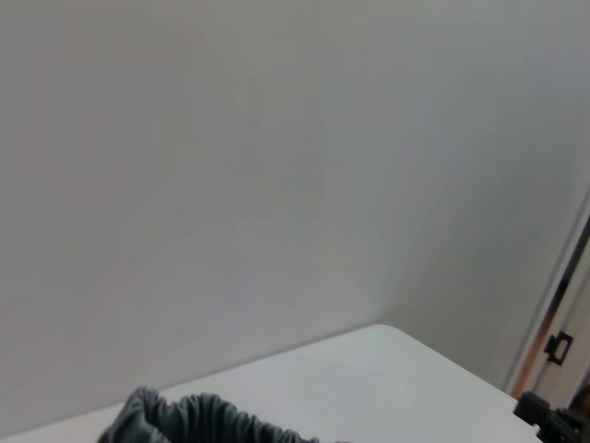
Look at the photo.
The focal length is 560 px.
what depth is pixel <144, 101> at
[cm] Return JSON. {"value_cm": 39.4}
depth from camera for pixel <60, 264>
[cm] Return JSON. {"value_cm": 40.5}
which one is more distant pixel <402, 172> or pixel <109, 45>
Return JSON. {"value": "pixel <402, 172>"}
